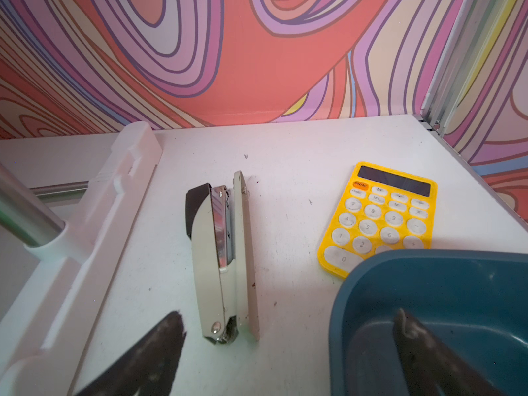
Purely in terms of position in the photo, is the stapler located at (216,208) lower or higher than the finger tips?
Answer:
higher
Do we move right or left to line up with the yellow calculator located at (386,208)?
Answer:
right
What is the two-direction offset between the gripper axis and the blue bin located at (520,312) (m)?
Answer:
0.151 to the right / 0.039 down
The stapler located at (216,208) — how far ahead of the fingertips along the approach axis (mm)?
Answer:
125
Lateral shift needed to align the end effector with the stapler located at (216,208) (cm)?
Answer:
6.9 to the left
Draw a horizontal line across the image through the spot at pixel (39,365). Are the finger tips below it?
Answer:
no
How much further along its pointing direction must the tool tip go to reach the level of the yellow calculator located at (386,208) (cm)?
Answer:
13.3
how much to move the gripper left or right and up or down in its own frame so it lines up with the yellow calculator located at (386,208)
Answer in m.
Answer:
0.099 to the right / 0.020 down
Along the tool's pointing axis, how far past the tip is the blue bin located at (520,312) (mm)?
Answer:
37
